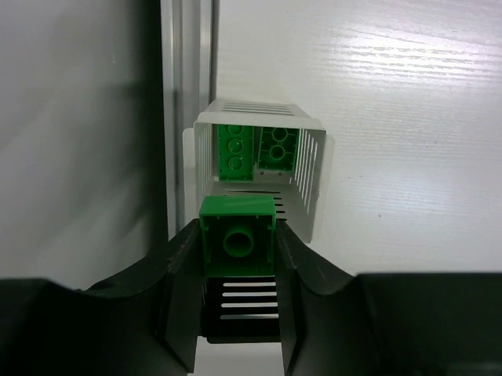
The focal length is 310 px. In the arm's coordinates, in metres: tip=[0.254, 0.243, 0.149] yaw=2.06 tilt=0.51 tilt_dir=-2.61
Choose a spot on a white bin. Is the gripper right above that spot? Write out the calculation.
White bin: at (312, 168)
Where the gripper would land: (240, 226)
Gap right in the image ≈ 0.044 m
Gap up in the image ≈ 0.011 m
Image right, in the arm's axes = (cos(yaw), sin(yaw)) = (cos(2.06), sin(2.06)) = (-0.470, 0.883)
Image up, in the arm's axes = (-sin(yaw), cos(yaw)) = (-0.883, -0.470)
Move = gap right · image right + gap up · image up = 0.044 · (-0.470, 0.883) + 0.011 · (-0.883, -0.470) = (-0.030, 0.034) m
Goal = tip + move = (0.254, 0.243) + (-0.030, 0.034) = (0.224, 0.277) m
Length of the move = √((-0.030)² + 0.034²) = 0.045 m
Lined up (within 0.02 m)? 0.045 ≥ 0.02, so no
